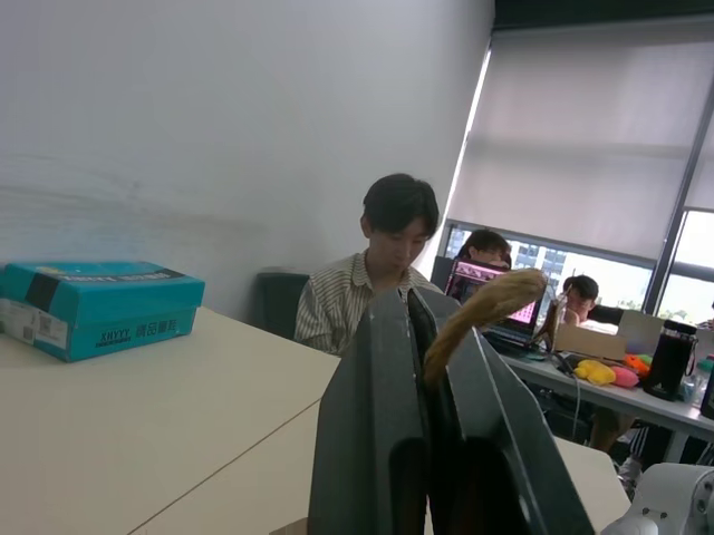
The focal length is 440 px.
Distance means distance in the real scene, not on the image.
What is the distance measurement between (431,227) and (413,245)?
6.3 centimetres

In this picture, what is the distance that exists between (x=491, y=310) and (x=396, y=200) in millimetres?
1025

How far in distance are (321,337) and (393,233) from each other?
0.337 m

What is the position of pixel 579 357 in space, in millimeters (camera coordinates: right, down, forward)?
(666, 263, 1297)

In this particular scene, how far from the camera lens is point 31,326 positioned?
0.636 meters

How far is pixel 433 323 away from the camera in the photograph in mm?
73

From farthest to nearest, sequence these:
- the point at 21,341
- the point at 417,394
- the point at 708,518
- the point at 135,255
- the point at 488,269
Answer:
the point at 488,269
the point at 135,255
the point at 21,341
the point at 708,518
the point at 417,394

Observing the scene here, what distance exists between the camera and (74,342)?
24.16 inches

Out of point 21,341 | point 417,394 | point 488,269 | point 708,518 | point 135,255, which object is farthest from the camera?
point 488,269

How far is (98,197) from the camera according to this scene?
80.6cm

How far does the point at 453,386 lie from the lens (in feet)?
0.201

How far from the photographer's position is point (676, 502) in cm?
29.0

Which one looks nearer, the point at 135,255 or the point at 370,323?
the point at 370,323

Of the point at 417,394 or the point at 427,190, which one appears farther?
the point at 427,190

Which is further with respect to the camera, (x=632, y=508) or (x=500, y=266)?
(x=500, y=266)

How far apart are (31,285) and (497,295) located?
757 millimetres

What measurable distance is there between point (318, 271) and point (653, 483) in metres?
0.981

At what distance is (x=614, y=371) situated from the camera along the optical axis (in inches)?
46.85

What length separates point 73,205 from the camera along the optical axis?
0.765 m

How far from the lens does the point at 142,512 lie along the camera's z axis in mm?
388

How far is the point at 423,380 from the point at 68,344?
0.688m

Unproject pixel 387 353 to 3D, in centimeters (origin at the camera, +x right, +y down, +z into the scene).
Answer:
(0.5, 1.3, 6.5)

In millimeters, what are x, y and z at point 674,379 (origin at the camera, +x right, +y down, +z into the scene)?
(837, 291, 1139)
